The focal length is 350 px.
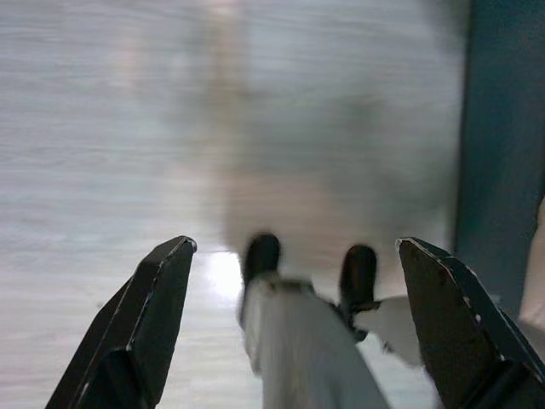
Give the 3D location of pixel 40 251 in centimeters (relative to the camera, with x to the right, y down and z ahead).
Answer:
(-39.6, 8.3, 58.6)

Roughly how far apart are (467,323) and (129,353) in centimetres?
7.0

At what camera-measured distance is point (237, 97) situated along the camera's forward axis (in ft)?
2.046

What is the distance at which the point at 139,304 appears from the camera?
0.075 metres

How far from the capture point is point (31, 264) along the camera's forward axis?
58.5cm

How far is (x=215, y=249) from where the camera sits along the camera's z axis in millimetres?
624

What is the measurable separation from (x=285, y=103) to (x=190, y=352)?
48.1 centimetres

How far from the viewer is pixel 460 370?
76mm

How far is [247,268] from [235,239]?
0.056 meters

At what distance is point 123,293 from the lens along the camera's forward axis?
0.263ft

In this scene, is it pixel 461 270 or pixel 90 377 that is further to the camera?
pixel 461 270

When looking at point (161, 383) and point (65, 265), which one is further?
point (65, 265)

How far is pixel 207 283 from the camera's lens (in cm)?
62.2

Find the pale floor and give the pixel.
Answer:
(102,128)

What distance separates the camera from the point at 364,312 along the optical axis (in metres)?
0.508

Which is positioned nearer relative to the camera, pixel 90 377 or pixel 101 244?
pixel 90 377

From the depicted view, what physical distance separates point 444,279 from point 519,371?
0.079 feet

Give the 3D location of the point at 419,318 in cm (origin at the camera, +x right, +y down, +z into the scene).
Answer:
(4.0, 3.2, 9.6)
